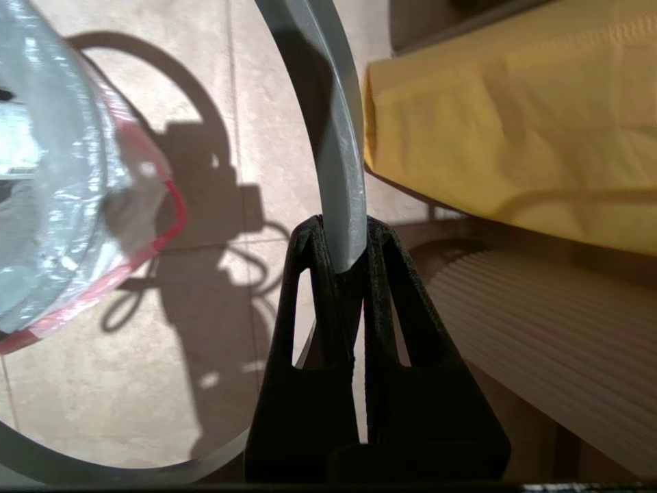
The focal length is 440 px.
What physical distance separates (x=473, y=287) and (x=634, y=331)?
0.175 m

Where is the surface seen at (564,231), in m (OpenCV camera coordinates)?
(0.231, -0.015, 0.440)

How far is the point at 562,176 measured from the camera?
1.279 ft

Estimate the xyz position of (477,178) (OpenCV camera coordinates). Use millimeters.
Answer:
(157, -73, 474)

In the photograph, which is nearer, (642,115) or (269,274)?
(642,115)

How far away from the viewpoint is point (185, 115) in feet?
1.712

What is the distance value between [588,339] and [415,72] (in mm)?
313

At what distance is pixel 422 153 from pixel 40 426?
0.577m

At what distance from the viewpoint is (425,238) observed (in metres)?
0.673

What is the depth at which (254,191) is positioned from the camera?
570 millimetres

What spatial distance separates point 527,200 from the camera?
0.448 m

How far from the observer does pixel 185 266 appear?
55.9cm

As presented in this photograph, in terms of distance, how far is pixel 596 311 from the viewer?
0.399 meters

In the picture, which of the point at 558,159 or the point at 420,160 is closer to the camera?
the point at 558,159

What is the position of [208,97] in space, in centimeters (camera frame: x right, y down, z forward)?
(-14.7, -18.1, 52.6)

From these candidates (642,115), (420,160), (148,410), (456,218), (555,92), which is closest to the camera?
(642,115)

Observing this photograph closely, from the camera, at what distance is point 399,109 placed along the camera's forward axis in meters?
0.509

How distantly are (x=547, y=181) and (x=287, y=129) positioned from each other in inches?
12.34

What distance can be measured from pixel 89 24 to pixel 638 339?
61.4cm

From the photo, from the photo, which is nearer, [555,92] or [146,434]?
[555,92]

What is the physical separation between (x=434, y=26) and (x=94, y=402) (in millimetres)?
678

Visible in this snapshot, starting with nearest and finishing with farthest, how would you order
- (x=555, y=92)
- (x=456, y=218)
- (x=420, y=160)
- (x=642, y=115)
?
(x=642, y=115) < (x=555, y=92) < (x=420, y=160) < (x=456, y=218)

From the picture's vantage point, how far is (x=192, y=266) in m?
0.562
